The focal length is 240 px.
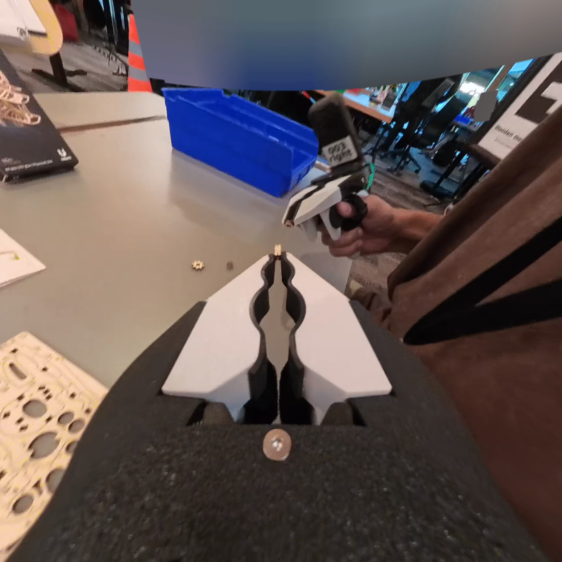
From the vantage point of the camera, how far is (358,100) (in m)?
1.52

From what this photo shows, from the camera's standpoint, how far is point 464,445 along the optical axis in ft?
0.17

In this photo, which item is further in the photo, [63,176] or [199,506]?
[63,176]

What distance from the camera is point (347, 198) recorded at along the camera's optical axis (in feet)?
0.86

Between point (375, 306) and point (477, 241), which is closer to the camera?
point (477, 241)

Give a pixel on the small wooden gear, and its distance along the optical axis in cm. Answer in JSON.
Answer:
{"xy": [197, 265], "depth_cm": 30.9}

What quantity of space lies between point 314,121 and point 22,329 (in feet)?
1.20

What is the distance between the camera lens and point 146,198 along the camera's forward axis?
1.228 ft

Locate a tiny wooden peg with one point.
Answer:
(277, 250)

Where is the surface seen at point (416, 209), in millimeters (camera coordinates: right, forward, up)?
(1578, 2743, 833)

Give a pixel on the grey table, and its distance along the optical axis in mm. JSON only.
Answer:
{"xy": [121, 212], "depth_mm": 335}

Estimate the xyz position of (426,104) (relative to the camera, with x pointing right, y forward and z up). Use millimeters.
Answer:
(1904, 3095, 2322)

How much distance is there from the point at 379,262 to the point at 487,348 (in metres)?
1.65

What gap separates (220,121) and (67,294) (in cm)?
38.4

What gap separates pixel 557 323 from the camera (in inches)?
5.98

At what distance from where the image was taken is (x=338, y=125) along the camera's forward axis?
0.29 m

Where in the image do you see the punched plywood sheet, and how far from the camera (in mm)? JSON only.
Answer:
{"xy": [36, 410], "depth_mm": 169}

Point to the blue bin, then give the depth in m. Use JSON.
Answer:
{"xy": [243, 140], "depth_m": 0.446}

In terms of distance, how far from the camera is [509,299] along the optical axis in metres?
0.17

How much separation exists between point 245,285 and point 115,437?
66mm

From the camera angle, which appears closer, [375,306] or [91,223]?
[91,223]

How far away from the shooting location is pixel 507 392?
16.2 centimetres
